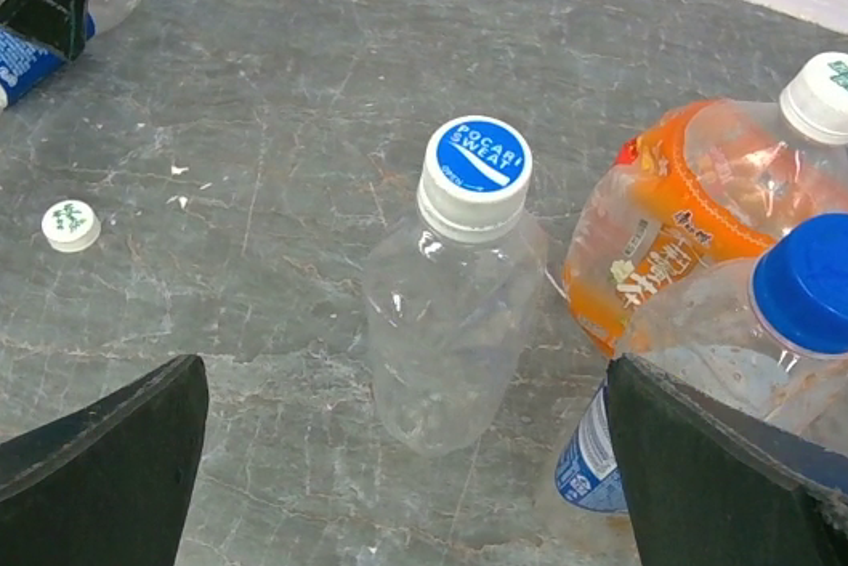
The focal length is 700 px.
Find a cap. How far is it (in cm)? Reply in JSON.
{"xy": [72, 228], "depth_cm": 39.7}
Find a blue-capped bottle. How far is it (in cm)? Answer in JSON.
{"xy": [835, 278], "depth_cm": 15.4}
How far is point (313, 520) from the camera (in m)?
0.34
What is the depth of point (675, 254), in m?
0.30
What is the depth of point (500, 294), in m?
0.22
